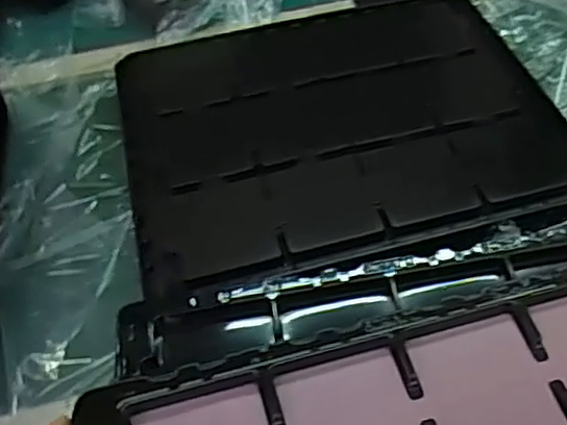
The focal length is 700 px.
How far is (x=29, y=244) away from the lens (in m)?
0.611

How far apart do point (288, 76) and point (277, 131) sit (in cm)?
8.2

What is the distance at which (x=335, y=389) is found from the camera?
0.404 meters

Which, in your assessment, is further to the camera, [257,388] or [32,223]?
[32,223]

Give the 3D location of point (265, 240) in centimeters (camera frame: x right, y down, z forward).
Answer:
(-1.3, 2.2, 55.2)

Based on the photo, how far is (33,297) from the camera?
58.2cm

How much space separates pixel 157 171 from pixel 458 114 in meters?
0.272

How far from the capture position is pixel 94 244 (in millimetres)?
627

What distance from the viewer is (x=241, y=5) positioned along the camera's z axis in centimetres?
80.6

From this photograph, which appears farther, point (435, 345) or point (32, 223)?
point (32, 223)

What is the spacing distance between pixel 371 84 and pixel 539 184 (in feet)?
0.642

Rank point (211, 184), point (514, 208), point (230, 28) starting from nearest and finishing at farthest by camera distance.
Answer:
point (514, 208) < point (211, 184) < point (230, 28)

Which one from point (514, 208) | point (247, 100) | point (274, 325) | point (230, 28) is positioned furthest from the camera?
point (230, 28)

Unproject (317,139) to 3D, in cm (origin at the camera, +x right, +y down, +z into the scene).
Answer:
(3.2, -6.5, 63.6)

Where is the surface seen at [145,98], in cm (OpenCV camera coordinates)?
(-12.8, -10.6, 70.2)

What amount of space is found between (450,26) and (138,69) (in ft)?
1.052

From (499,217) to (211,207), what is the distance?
0.233 meters

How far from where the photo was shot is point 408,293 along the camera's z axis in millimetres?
475

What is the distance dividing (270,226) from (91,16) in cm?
43.2

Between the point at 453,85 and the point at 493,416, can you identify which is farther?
the point at 453,85

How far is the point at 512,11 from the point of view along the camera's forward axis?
2.541ft

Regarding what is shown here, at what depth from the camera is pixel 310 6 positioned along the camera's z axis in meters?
0.830

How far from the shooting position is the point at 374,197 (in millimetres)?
571
